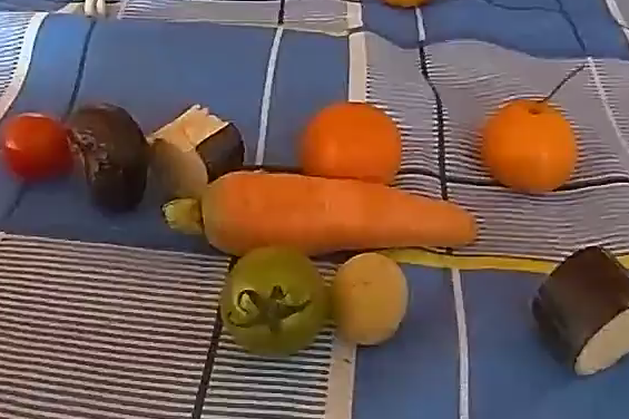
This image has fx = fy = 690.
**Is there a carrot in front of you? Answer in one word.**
Yes

**I'd like to know the width of the green tomato @ column 275, row 301. (Unit: cm) Use a full sentence.**
In reality, the green tomato @ column 275, row 301 is 3.2 centimetres wide.

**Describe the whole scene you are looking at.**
Various pieces of produce are spread out on a cloth patterned with blue areas, stripes and lines. A carrot lies across the middle, with a green tomato and a round yellowish item just in front of it. Around them are a small red tomato, round orange items and dark-skinned chunks with pale cut faces.

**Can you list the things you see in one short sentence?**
I see a carrot, a green tomato, a small red tomato, round orange items, potato-like pieces and dark-skinned cut chunks on a checked cloth.

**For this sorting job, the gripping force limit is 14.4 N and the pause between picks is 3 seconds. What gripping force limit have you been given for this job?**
My gripping force limit is 14.4 N.

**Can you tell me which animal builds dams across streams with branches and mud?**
The beaver

**The green tomato @ column 275, row 301 or the carrot @ column 334, row 214: which one is nearer the camera? Use a full sentence.**
Of the green tomato @ column 275, row 301 and the carrot @ column 334, row 214, nearest the camera position is the green tomato.

